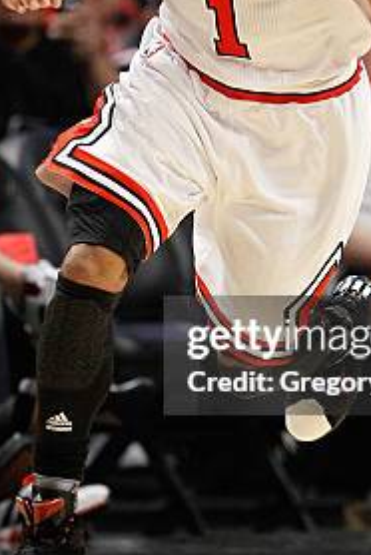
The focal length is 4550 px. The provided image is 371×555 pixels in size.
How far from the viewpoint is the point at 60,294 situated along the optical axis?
974 cm

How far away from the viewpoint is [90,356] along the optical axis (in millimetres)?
9786

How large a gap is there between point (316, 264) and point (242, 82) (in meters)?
0.80

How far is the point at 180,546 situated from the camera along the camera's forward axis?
1318 cm

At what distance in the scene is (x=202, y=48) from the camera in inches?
416

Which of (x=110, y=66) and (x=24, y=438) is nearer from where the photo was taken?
(x=24, y=438)

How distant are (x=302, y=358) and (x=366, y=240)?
3.68m

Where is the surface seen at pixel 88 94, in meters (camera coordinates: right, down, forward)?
(-0.34, -0.64, 15.97)

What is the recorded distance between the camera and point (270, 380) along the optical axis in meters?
14.3

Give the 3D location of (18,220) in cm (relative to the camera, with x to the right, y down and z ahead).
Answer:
(-54, -18, 1469)

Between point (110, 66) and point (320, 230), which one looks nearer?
point (320, 230)

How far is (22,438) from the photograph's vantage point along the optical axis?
12.6 metres

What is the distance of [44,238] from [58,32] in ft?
5.33

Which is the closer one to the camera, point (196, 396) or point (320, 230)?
point (320, 230)

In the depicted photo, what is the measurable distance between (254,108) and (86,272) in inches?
42.7

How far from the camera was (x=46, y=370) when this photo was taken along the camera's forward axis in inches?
384

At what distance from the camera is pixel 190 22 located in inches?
416

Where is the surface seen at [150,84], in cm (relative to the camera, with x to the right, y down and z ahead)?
(-8, -44, 1046)

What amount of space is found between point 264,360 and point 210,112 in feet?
4.22

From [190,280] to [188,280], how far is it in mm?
10

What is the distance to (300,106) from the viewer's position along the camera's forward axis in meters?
10.7
